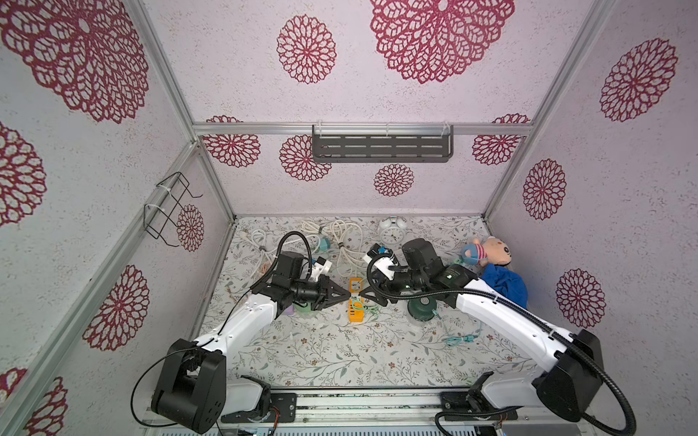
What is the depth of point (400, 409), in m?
0.766
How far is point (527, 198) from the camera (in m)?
1.022
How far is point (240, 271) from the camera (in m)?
1.061
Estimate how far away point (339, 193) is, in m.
1.198
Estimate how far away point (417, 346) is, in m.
0.870
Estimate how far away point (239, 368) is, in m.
0.828
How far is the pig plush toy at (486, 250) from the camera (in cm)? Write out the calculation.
Edge pixels: (461, 250), (510, 250)
Physical size ≈ 17.4 cm
Apparent size = 510 - 461 = 49 px
Focal length ≈ 270 px
Depth = focal length × physical size / apparent size = 270 × 17.4 / 49 = 95.9 cm
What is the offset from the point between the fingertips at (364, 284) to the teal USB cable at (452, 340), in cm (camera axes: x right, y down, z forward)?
28.9, 19.9, 11.5
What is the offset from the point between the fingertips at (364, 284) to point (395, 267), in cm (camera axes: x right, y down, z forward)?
7.1, -5.6, -9.4
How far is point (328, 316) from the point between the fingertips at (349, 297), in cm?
20.4
